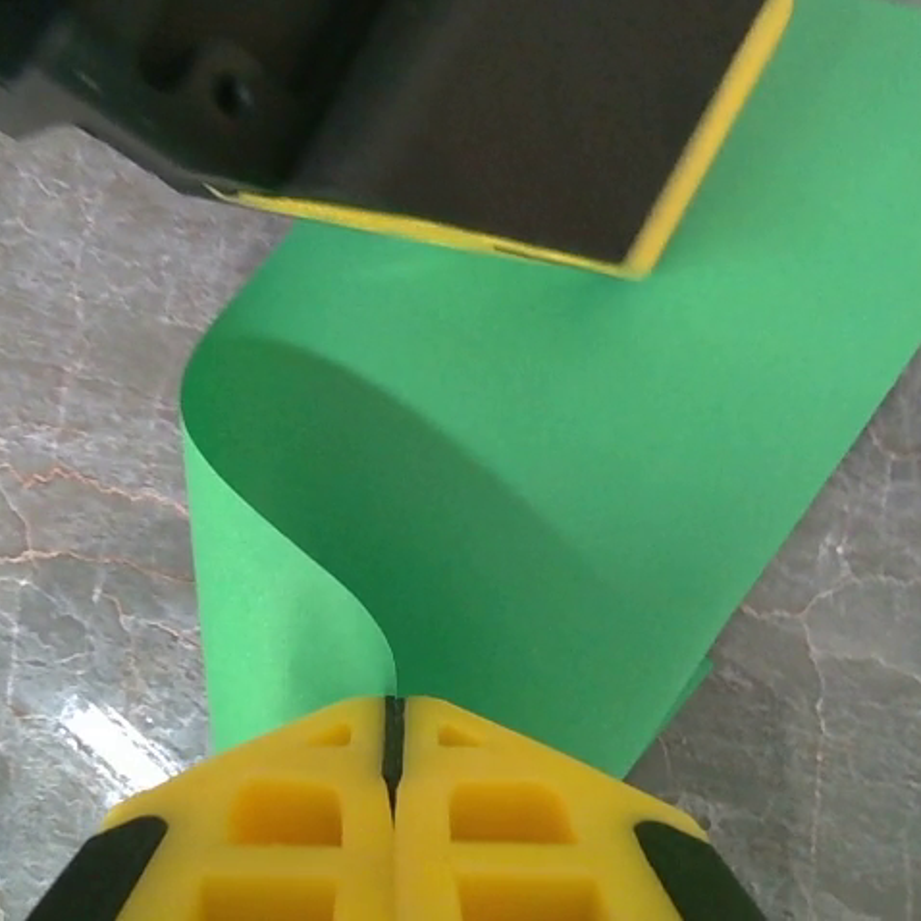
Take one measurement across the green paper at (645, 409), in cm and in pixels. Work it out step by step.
True size ≈ 7.8 cm
Edge pixels: (388, 239), (801, 513)
Apparent size = √((801 - 388)² + (513 - 239)²) = 496 px
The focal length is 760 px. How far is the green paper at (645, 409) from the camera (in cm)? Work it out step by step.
Distance = focal length × true size / apparent size = 760 × 7.8 / 496 = 12.0 cm
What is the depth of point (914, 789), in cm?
10.2
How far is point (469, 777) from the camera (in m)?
0.07
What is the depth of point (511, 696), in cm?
11.6
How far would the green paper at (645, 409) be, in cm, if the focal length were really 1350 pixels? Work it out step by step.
Distance = focal length × true size / apparent size = 1350 × 7.8 / 496 = 21.2 cm
